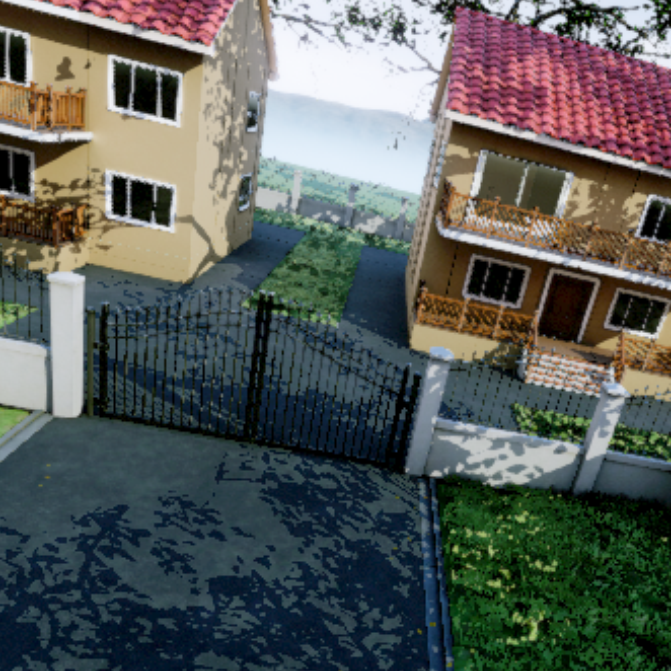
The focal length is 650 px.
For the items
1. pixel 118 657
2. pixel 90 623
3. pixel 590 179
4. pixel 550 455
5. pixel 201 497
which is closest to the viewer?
pixel 118 657

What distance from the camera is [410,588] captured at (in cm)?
891

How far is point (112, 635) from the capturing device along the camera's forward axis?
747 cm

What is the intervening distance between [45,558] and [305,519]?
11.6ft

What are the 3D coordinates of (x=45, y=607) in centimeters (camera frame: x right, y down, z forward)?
(-332, 321, 781)

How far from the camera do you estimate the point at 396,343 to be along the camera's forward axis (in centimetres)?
2032

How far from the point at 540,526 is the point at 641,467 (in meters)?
2.87

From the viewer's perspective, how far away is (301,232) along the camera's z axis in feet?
118

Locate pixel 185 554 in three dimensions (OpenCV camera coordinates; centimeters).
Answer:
(-202, 306, 904)

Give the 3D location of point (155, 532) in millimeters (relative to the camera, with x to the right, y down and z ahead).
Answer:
(-2509, 2847, 9445)

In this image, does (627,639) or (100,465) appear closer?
(627,639)

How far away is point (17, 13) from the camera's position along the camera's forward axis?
20.7 m

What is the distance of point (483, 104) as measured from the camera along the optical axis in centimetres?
1989

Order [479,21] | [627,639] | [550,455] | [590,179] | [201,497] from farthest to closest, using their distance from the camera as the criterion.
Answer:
[479,21], [590,179], [550,455], [201,497], [627,639]

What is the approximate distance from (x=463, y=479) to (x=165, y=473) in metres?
5.40

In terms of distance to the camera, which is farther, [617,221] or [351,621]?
[617,221]

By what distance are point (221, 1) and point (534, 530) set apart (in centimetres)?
1779

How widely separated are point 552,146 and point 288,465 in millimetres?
13643

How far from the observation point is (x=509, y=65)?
21478 mm

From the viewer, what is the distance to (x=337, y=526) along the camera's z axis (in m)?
10.2

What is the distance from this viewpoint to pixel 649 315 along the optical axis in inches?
828

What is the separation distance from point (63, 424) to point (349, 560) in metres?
5.83

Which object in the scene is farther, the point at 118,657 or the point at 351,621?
the point at 351,621
